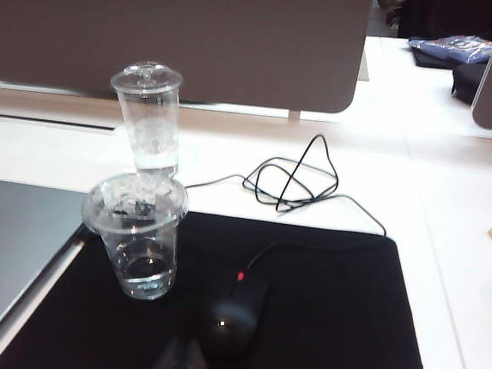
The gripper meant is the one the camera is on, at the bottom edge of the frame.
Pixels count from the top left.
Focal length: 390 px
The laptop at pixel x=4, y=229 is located 0.446 meters from the end effector's fingertips.
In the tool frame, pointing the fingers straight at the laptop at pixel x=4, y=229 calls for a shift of 0.256 meters to the left and 0.187 meters down.
